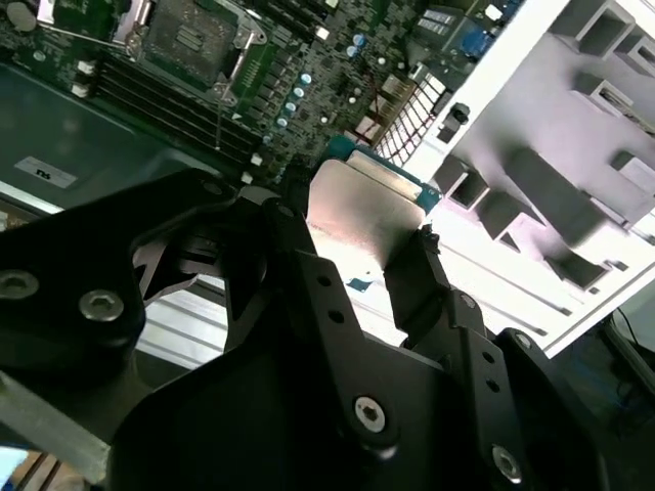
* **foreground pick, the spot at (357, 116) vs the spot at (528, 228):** The spot at (357, 116)
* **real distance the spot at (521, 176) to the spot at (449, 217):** 8.1 cm
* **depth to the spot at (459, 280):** 46.1 cm
